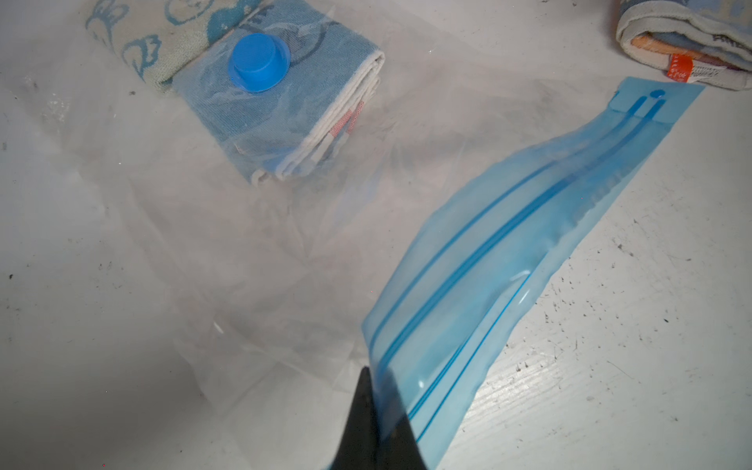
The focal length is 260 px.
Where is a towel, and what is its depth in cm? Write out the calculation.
Position in the image: (286, 128)
Endpoints: (219, 143), (357, 34)
Size in pixels = sqrt((357 - 219)^2 + (143 - 34)^2) = 176 px
Actual size: about 14.8 cm
Distance = focal length * actual size / size in pixels = 260 * 14.8 / 176 = 21.9 cm
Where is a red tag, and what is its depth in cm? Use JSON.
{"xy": [680, 71], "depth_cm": 23.8}
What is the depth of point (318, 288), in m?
0.21
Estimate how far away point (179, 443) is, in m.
0.19
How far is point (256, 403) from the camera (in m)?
0.20
